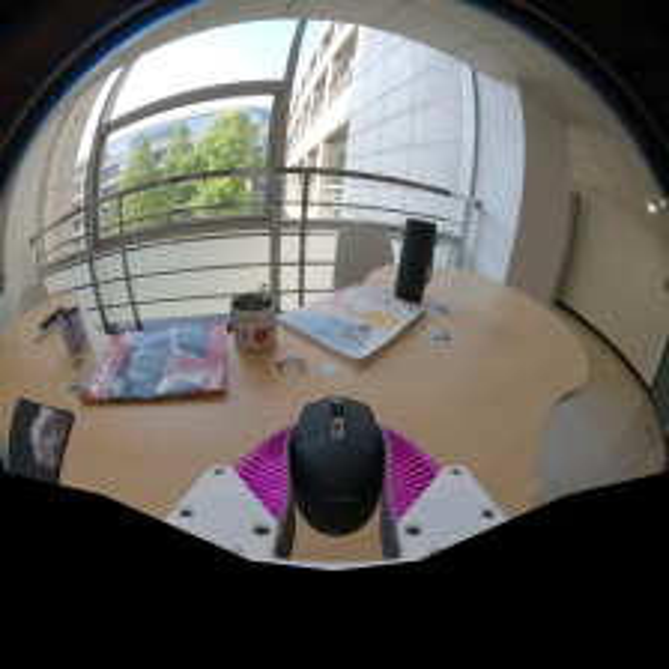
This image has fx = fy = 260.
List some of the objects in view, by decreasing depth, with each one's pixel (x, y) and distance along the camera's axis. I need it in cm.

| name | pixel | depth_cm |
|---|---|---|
| gray chair | [359, 249] | 133.4 |
| black cylindrical speaker | [416, 255] | 60.5 |
| blue puzzle piece | [437, 333] | 53.1 |
| red and gray magazine | [180, 359] | 37.6 |
| printed mug | [252, 315] | 37.4 |

